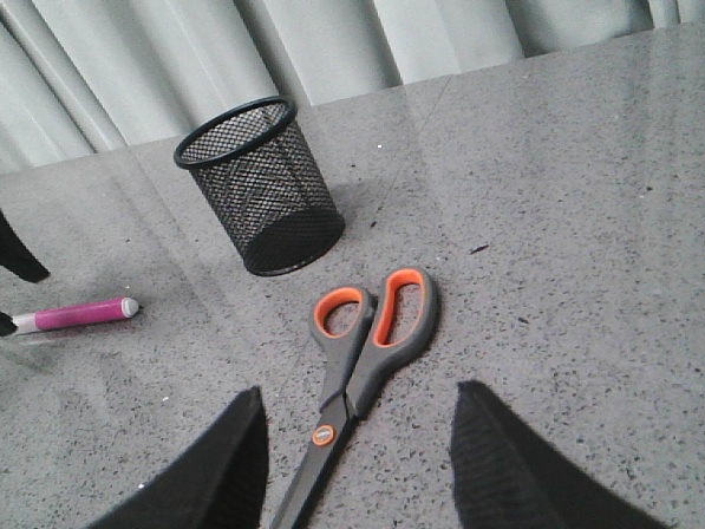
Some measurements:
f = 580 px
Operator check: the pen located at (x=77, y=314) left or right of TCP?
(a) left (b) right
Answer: a
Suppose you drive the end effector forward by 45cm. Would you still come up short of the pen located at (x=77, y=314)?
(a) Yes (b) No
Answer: b
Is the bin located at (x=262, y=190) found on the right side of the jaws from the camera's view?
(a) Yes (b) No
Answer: b
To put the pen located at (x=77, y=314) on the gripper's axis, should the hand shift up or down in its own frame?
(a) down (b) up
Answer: a
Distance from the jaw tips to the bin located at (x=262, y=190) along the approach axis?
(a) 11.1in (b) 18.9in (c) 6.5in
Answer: a
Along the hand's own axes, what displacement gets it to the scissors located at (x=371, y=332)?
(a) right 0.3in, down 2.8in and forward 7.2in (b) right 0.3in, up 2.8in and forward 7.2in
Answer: a
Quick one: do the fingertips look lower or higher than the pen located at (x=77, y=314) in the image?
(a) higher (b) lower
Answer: b
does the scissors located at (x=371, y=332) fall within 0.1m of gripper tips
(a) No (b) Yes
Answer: a
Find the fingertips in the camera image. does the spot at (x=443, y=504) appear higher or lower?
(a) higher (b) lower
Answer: b
